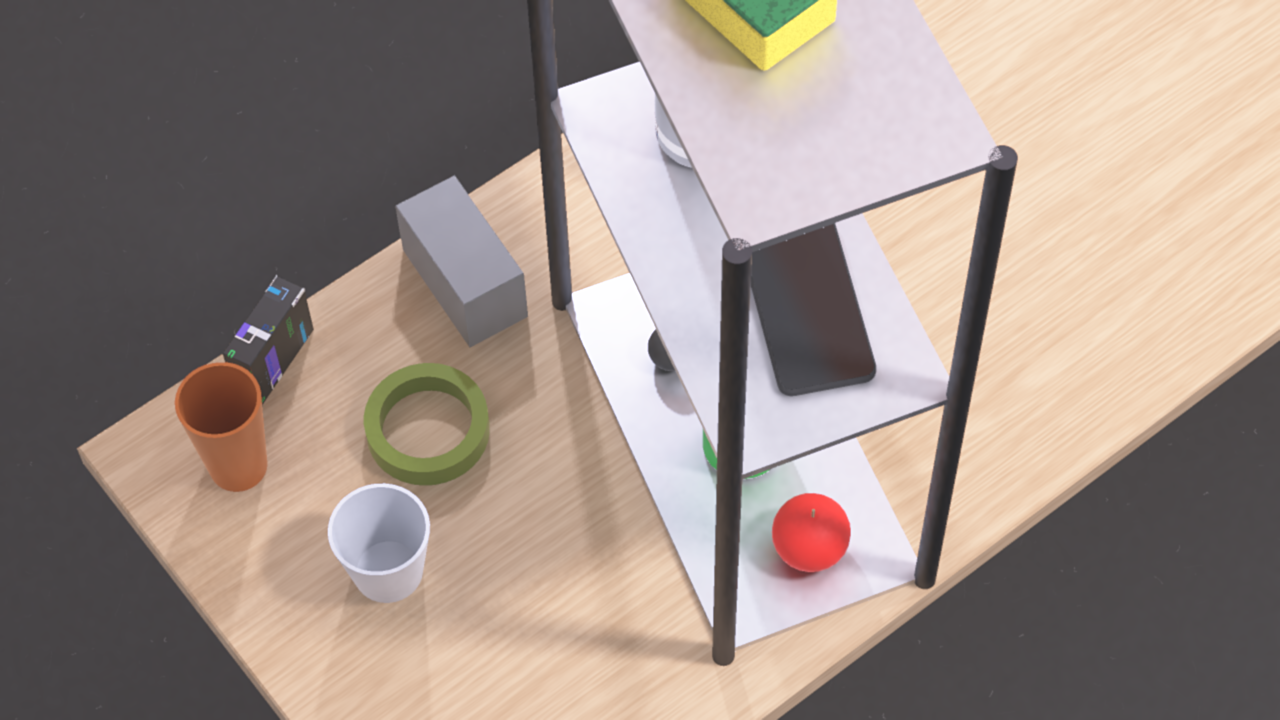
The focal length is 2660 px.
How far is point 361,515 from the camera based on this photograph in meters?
2.107

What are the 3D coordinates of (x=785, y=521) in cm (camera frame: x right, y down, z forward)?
(11.4, 12.7, 208.7)

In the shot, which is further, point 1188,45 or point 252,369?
point 1188,45

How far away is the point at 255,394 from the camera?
2105 mm

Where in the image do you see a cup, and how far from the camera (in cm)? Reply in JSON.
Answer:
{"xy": [222, 412], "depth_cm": 215.4}

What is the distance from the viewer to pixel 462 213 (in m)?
2.221

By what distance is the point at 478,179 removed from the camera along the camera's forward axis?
10.054 ft

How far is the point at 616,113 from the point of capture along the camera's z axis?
198.6cm

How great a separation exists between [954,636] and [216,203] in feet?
3.218

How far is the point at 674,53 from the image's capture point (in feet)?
5.408

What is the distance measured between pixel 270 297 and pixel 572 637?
378 millimetres

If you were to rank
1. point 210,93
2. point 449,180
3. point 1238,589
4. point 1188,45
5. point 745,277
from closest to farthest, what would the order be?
point 745,277 → point 449,180 → point 1188,45 → point 1238,589 → point 210,93

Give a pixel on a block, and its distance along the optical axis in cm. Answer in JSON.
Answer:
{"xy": [462, 261], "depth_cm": 219.7}

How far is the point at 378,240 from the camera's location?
302.5 centimetres

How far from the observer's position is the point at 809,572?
2.121 m

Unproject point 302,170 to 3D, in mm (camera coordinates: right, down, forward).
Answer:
(-390, -219, 3074)

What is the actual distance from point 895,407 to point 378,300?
576mm

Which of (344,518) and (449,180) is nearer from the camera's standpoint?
(344,518)

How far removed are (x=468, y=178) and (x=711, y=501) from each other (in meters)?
1.001
